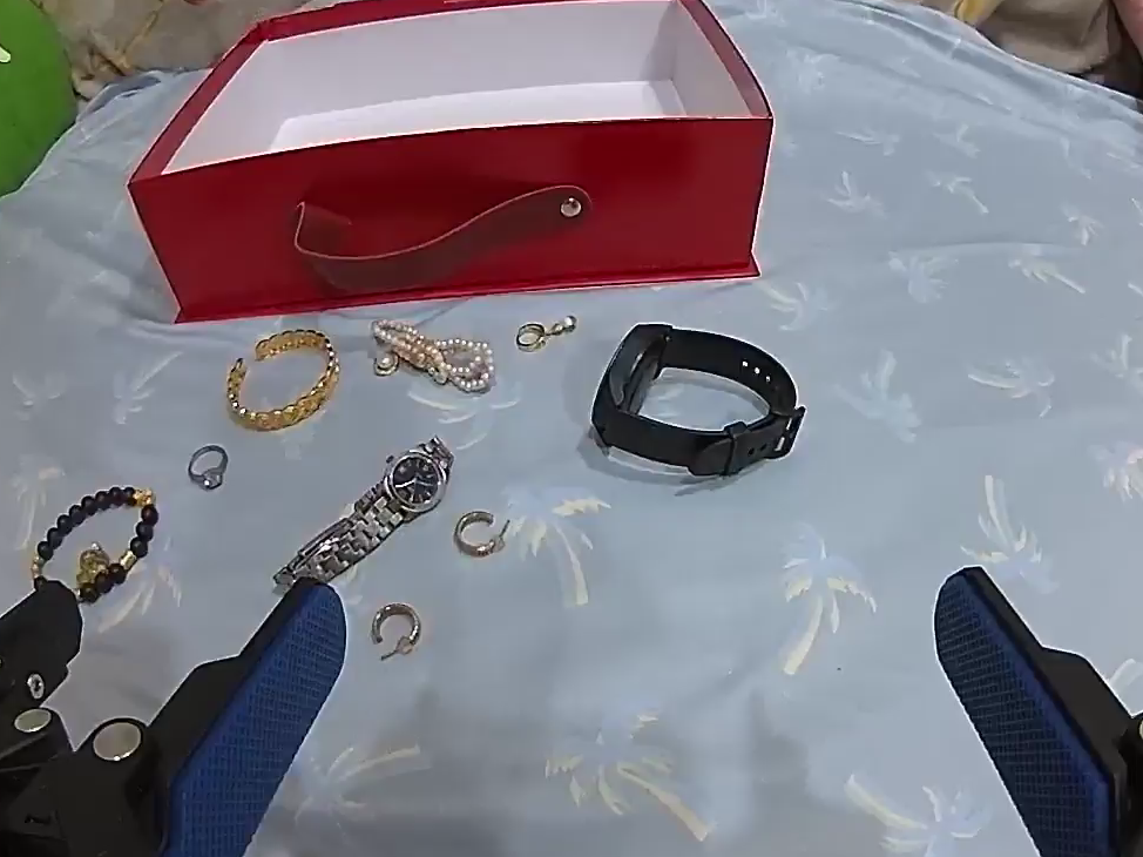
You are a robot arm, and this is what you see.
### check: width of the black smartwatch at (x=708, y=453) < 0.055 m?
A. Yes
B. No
B

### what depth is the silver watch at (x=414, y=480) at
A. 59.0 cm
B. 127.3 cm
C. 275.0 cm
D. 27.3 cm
D

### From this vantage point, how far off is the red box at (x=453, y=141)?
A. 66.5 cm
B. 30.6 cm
B

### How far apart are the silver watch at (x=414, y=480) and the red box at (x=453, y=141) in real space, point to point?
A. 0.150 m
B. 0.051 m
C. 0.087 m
A

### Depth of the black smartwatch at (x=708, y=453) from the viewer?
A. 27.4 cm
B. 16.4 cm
A

